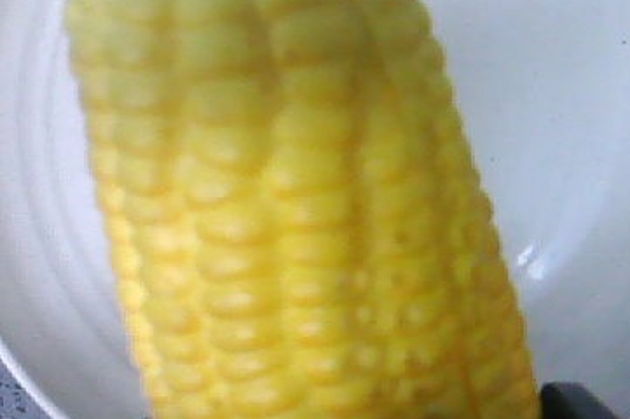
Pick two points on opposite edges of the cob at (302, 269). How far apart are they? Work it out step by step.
Physical span ≈ 4.2 cm
Edges: (123, 308), (493, 228)
Span in the image = √((493 - 123)² + (308 - 228)²) = 379 px
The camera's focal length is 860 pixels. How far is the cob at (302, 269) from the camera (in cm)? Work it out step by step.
Depth = focal length · physical span / span in the image = 860 · 4.2 / 379 = 9.5 cm
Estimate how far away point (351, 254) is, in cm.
8.7
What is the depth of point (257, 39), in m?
0.08
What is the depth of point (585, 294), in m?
0.20
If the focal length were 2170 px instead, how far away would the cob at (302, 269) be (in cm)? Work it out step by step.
Depth = focal length · physical span / span in the image = 2170 · 4.2 / 379 = 24.0 cm
